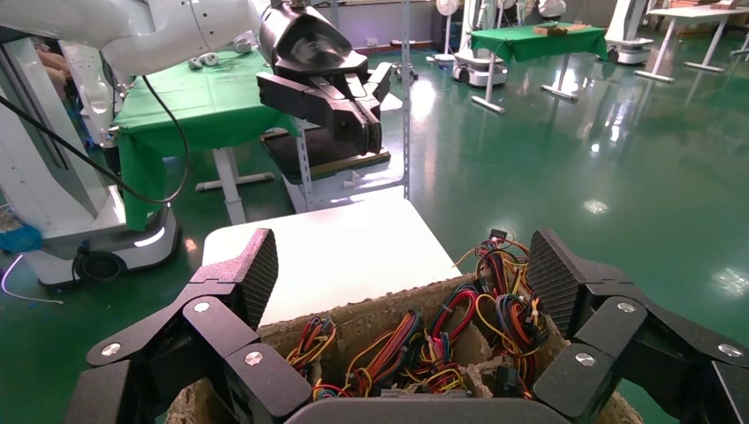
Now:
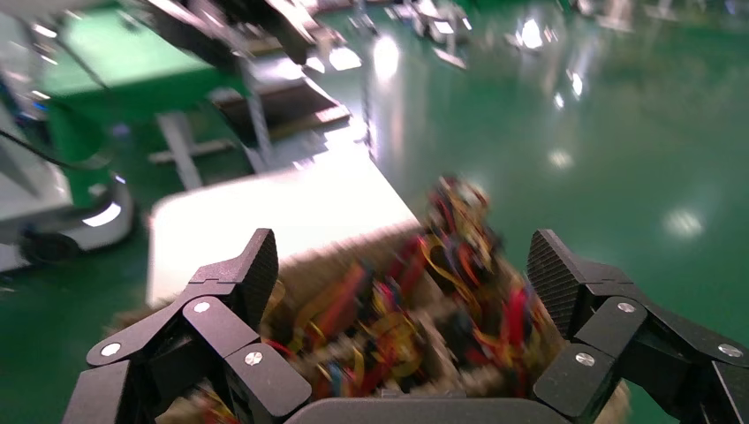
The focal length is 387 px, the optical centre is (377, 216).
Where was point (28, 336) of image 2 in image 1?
[72, 349]
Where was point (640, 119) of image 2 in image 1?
[682, 170]
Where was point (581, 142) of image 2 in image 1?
[619, 191]
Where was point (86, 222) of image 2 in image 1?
[135, 243]
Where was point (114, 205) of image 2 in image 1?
[161, 229]
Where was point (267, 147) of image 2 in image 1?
[308, 183]
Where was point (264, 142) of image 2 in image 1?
[306, 178]
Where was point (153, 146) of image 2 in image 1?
[203, 175]
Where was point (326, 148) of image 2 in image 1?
[365, 188]
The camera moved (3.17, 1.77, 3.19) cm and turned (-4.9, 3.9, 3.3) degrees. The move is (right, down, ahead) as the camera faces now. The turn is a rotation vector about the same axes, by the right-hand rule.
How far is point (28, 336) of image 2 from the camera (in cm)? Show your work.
Same point in image 1: (72, 349)
Lens distortion: small
With the camera's turn undone = (72, 349) rotated by (4.9, -3.9, -3.3) degrees = (44, 338)
Parallax in x = 44 − 28 = 16 px
Pixels from centre = 44 − 377 = -333 px
Depth = (focal length × move right − pixels from centre × move ahead) / parallax = (387 × 3.17 − (-333) × 3.19) / 16 = (1226.79 − (-1062.27)) / 16 = 2289.06 / 16 = 143.1 cm
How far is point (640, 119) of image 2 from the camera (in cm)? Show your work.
Same point in image 1: (682, 170)
Lens distortion: small
With the camera's turn undone = (682, 170) rotated by (4.9, -3.9, -3.3) degrees = (642, 123)
Parallax in y = 123 − 119 = 4 px, too small to triangulate
Depth by eye ≈ 251.9 cm
